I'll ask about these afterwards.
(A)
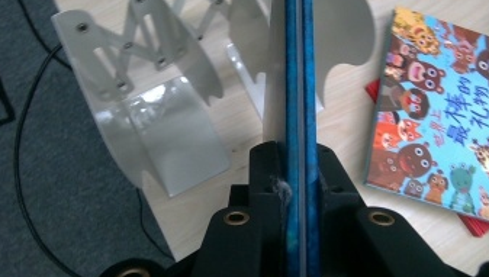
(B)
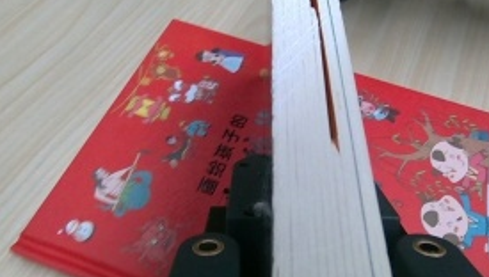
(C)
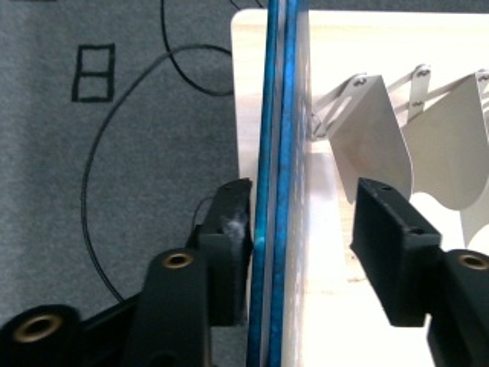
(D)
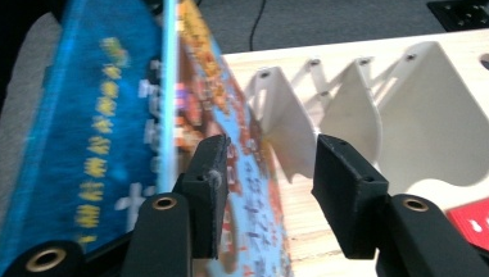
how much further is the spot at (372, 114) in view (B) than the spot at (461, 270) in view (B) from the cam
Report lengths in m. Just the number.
0.171
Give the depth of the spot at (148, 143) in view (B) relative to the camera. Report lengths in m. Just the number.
0.217
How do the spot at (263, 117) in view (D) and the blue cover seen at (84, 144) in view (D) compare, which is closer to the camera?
blue cover seen at (84, 144) in view (D)
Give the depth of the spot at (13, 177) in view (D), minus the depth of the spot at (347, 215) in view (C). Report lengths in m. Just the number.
0.663
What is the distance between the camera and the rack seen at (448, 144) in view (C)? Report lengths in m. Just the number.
0.273
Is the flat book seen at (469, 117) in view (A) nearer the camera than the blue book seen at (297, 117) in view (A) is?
no
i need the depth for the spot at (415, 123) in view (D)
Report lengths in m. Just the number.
0.305
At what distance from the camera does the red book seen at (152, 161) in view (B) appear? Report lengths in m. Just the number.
0.211
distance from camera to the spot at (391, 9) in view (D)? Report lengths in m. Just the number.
1.638
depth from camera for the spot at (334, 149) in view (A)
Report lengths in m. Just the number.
0.410
